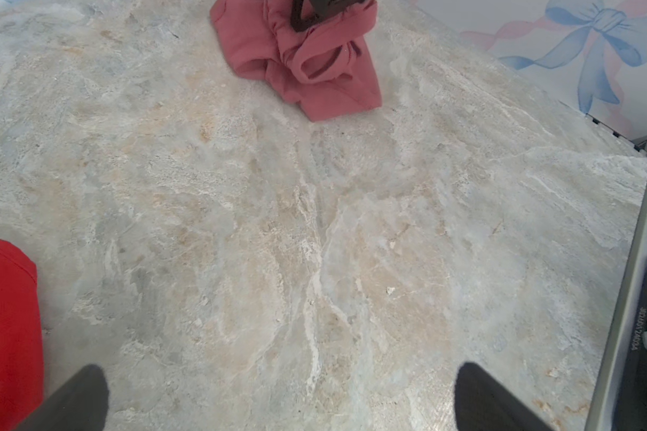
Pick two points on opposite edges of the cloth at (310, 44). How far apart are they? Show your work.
True size ≈ 21.6 cm
Opposite edges: (215, 3), (375, 73)
Size in pixels = √((375 − 215)² + (73 − 3)²) = 175 px
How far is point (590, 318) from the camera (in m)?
0.344
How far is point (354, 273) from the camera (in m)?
0.332
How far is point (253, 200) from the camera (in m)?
0.353
